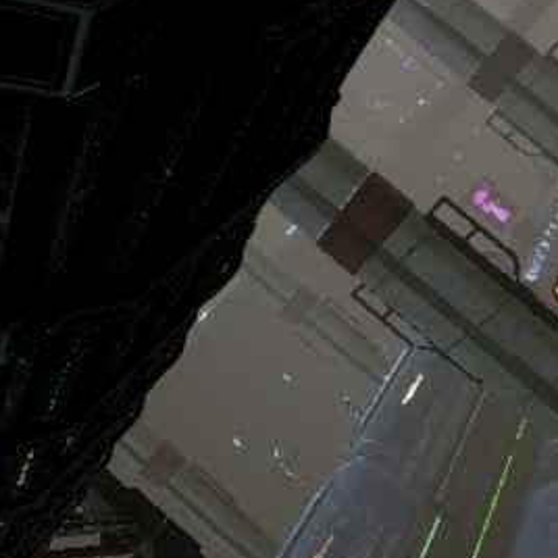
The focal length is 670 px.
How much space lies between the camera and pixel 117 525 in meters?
9.50

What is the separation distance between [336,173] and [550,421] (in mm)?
6814

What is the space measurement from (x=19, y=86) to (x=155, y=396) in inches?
1602

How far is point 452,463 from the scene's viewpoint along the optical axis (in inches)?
949

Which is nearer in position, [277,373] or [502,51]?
[502,51]

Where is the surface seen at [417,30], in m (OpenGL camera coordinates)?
(4.66, 8.34, -21.58)

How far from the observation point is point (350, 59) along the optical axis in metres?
3.27

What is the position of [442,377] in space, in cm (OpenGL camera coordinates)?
(655, -383, -2652)

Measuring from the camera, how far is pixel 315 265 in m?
51.5

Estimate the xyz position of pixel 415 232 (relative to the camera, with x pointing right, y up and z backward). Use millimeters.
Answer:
(2716, 962, -12998)

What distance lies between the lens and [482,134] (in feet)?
240

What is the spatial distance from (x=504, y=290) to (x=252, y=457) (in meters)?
30.4

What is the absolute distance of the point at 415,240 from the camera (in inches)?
513

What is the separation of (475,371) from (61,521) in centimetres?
897

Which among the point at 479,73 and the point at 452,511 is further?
the point at 452,511

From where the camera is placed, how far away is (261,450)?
136ft

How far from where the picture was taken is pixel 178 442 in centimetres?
3944

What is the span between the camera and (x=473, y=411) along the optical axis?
2591cm

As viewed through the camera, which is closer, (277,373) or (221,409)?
(221,409)

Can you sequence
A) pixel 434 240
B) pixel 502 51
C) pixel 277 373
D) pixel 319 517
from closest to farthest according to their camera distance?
pixel 434 240, pixel 502 51, pixel 319 517, pixel 277 373

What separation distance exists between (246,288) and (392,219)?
35664 millimetres

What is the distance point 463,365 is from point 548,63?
11472 mm

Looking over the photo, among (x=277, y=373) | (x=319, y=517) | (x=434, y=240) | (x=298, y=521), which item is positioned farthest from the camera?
(x=277, y=373)
